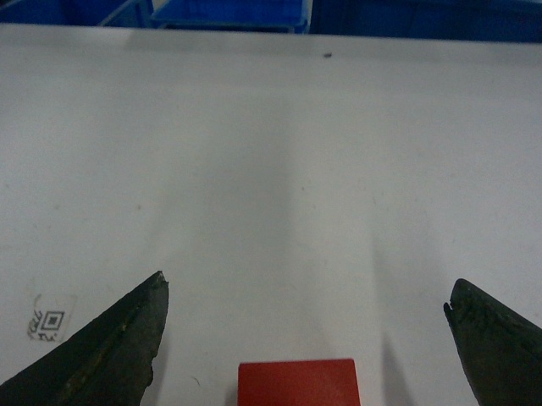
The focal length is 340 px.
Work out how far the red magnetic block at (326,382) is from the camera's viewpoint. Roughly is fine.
Approx. 10cm.

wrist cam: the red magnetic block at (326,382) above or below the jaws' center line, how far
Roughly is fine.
Down 2cm.

